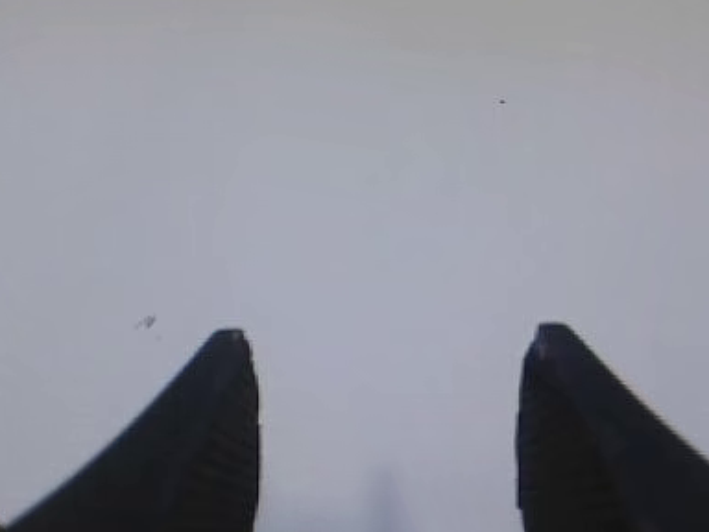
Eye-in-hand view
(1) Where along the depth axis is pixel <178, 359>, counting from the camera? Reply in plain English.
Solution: Pixel <178, 359> lies at roughly 37.1 centimeters from the camera.
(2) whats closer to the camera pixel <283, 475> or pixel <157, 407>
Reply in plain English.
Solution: From the camera's viewpoint, the closer of pixel <283, 475> and pixel <157, 407> is pixel <157, 407>.
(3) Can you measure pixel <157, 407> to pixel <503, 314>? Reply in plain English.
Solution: The actual distance between pixel <157, 407> and pixel <503, 314> is close to 29.1 centimeters.
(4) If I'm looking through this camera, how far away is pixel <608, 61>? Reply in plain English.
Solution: From where the picture was taken, pixel <608, 61> is about 45.4 centimeters away.
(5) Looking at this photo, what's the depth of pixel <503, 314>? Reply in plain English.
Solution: Relative to the camera, pixel <503, 314> sits at a depth of 37.7 centimeters.
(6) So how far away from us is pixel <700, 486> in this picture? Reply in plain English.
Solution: The depth of pixel <700, 486> is 8.1 centimeters.
